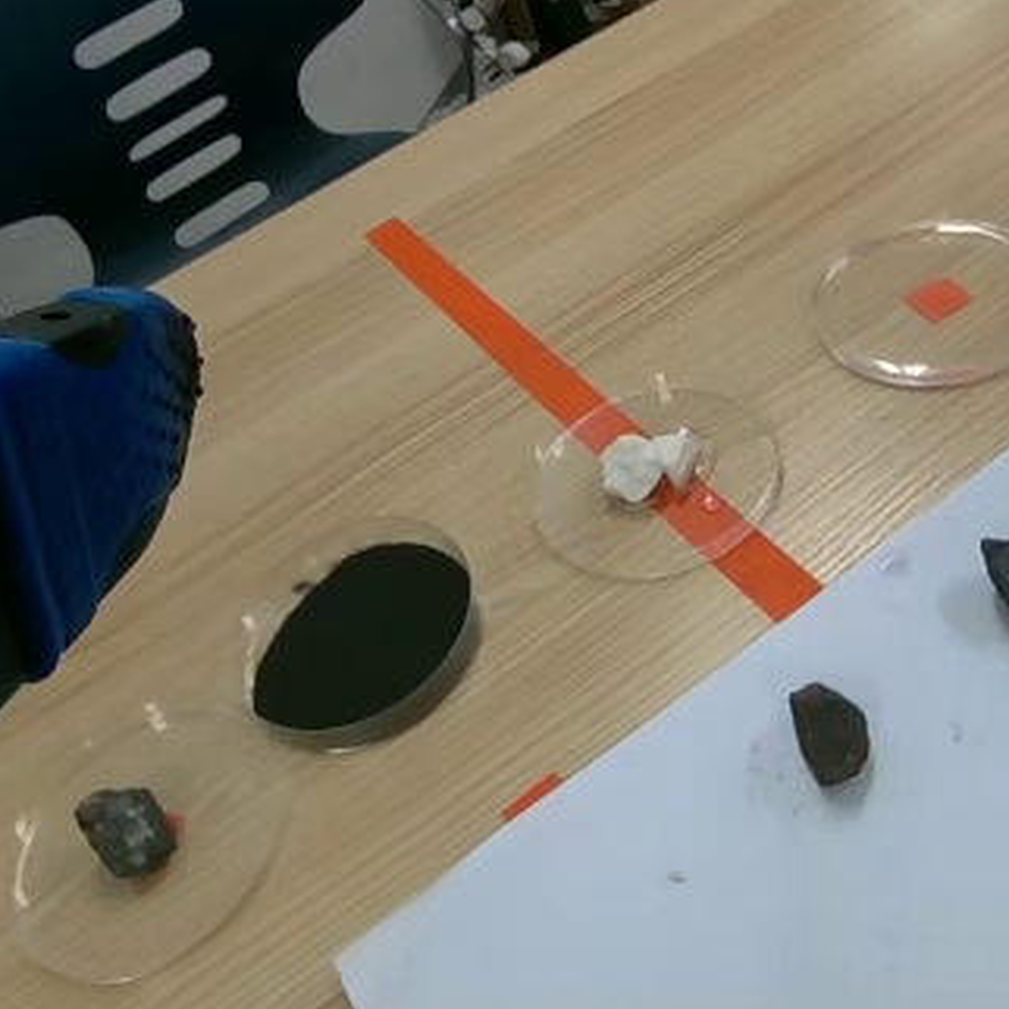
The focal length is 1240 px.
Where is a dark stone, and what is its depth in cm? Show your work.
Pixel: (831, 728)
Opposite edges: (817, 685), (847, 777)
Apparent size = sqrt((847 - 817)**2 + (777 - 685)**2) = 97 px
Physical size ~ 2.5 cm
Depth = focal length * physical size / apparent size = 1240 * 2.5 / 97 = 32.0 cm
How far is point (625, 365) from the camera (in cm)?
49.5
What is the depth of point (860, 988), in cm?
30.0
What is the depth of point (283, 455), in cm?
50.8
